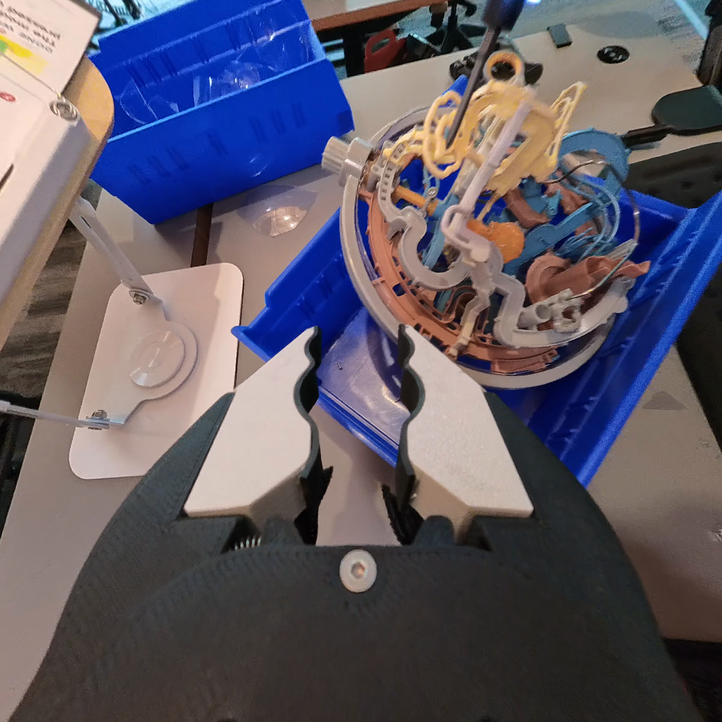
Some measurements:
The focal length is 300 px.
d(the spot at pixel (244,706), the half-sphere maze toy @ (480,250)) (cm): 16.4
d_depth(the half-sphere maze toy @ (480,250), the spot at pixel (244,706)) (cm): 11.1
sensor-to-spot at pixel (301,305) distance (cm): 23.3
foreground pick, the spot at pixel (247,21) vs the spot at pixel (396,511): spot at pixel (396,511)
